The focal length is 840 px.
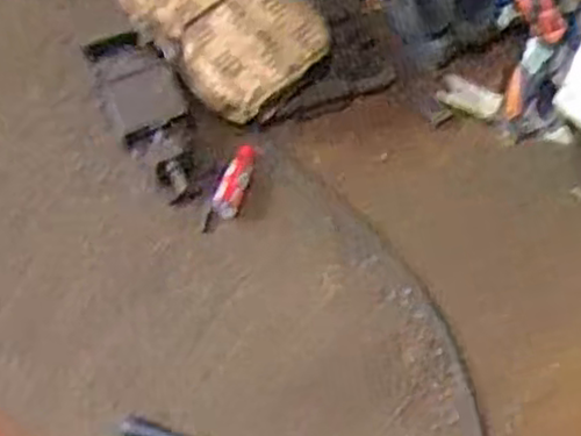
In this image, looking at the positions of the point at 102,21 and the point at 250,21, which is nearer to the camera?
the point at 250,21

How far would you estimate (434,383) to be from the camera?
1514mm

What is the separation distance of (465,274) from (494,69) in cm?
43.9

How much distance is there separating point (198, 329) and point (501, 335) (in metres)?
0.595

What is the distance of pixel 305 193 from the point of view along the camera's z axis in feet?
5.232

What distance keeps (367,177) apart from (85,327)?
2.140 ft

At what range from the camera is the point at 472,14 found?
173.2 centimetres

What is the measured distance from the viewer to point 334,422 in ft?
4.980

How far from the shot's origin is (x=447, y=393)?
1503 millimetres

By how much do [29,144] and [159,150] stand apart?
320 mm

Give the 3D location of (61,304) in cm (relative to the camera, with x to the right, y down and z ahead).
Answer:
(-44.7, 16.9, 169.0)

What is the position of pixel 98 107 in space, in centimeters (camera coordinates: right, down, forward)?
(-38.1, -22.1, 172.0)

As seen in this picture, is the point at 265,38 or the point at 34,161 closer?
the point at 265,38

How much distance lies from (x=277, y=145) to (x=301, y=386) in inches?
20.88

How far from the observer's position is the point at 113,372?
1628mm

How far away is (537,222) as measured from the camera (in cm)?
171.0

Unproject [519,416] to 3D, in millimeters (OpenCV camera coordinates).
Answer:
(418, 362, 1486)

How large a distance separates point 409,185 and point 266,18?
18.63 inches

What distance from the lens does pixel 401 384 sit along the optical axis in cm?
152.1

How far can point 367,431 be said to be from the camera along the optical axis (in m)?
1.496
